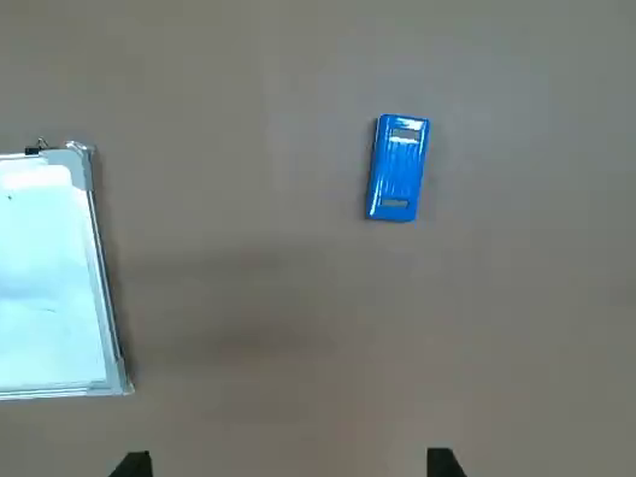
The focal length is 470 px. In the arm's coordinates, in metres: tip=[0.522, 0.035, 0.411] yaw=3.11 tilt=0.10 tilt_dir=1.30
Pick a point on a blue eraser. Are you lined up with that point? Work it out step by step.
Blue eraser: pixel (402, 135)
Where the gripper would land: (321, 263)
Error right in the image ≈ 0.087 m
Error up in the image ≈ 0.140 m
Image right, in the arm's axes = (cos(yaw), sin(yaw)) = (cos(3.11), sin(3.11)) = (-1.000, 0.032)
Image up, in the arm's axes = (-sin(yaw), cos(yaw)) = (-0.032, -1.000)
Move = error right × image right + error up × image up = 0.087 × (-1.000, 0.032) + 0.140 × (-0.032, -1.000) = (-0.091, -0.137) m
Target = tip + move = (0.522, 0.035) + (-0.091, -0.137) = (0.431, -0.102) m
Length of the move = √((-0.091)² + (-0.137)²) = 0.164 m
Lined up (within 0.02 m)? 0.164 ≥ 0.02, so no
